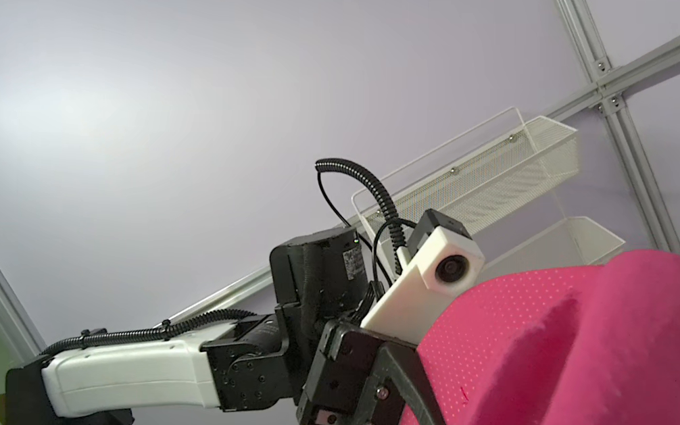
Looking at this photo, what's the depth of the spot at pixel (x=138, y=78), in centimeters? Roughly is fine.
Approximately 78cm
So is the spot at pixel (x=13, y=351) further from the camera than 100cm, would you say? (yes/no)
No
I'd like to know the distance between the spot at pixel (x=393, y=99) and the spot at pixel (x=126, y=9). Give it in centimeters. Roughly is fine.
Approximately 42cm
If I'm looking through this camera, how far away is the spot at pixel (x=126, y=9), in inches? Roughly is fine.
Approximately 31in
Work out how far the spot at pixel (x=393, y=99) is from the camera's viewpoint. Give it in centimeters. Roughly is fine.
Approximately 78cm
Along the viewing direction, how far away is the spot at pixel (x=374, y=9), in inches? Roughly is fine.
Approximately 31in
